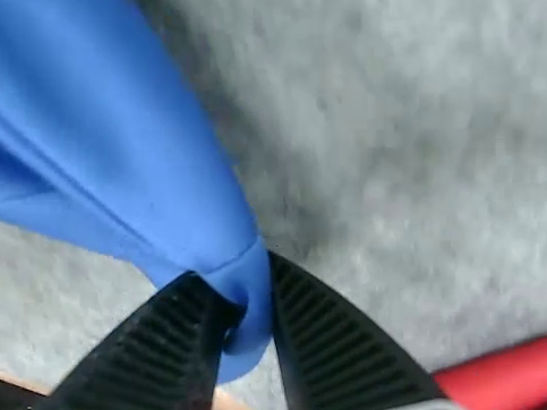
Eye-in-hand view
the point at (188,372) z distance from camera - 93 mm.
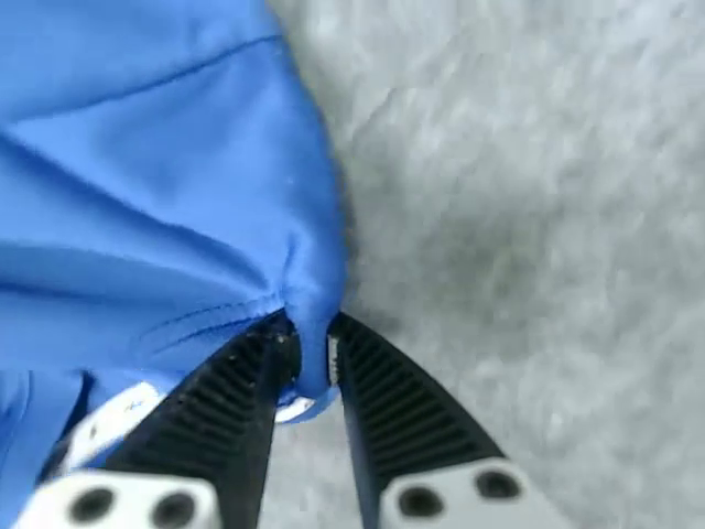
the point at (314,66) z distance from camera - 104 mm.
